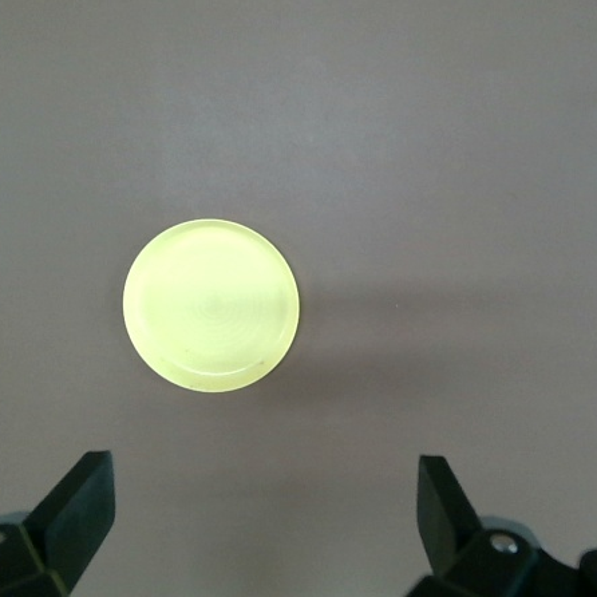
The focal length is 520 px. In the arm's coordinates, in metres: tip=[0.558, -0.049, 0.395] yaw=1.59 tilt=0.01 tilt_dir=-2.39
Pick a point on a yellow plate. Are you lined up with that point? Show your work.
Yellow plate: pixel (212, 305)
Where the gripper would land: (293, 294)
Gap right in the image ≈ -0.088 m
Gap up in the image ≈ -0.011 m
Image right, in the arm's axes = (cos(yaw), sin(yaw)) = (cos(1.59), sin(1.59)) = (-0.019, 1.000)
Image up, in the arm's axes = (-sin(yaw), cos(yaw)) = (-1.000, -0.019)
Move = gap right × image right + gap up × image up = -0.088 × (-0.019, 1.000) + (-0.011) × (-1.000, -0.019) = (0.013, -0.088) m
New position = tip + move = (0.558, -0.049) + (0.013, -0.088) = (0.571, -0.137) m
Length of the move = √(0.013² + (-0.088)²) = 0.089 m
Lined up (within 0.02 m)? 0.089 ≥ 0.02, so no
